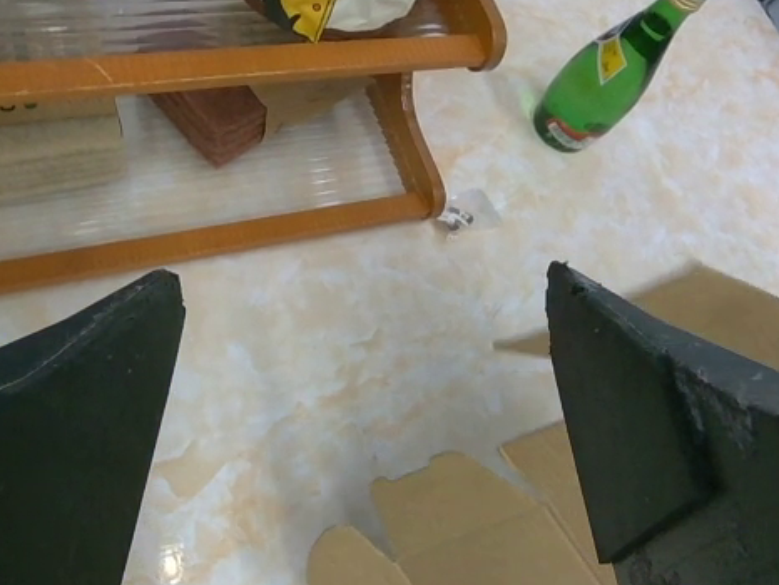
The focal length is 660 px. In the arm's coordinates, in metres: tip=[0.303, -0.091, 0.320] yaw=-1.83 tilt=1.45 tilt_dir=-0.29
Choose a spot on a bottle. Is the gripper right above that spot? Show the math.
Bottle: pixel (605, 77)
Going straight down, the gripper lands at: (224, 490)
Error right in the picture ≈ 0.261 m
Error up in the picture ≈ 0.308 m
Picture right, in the arm's axes = (cos(yaw), sin(yaw)) = (cos(-1.83), sin(-1.83)) = (-0.256, -0.967)
Picture up, in the arm's axes = (-sin(yaw), cos(yaw)) = (0.967, -0.256)
Move = error right × picture right + error up × picture up = 0.261 × (-0.256, -0.967) + 0.308 × (0.967, -0.256) = (0.231, -0.331) m
Goal = tip + move = (0.303, -0.091) + (0.231, -0.331) = (0.534, -0.422) m
Distance to move = √(0.231² + (-0.331)²) = 0.404 m
Lined up (within 0.02 m)? 0.404 ≥ 0.02, so no
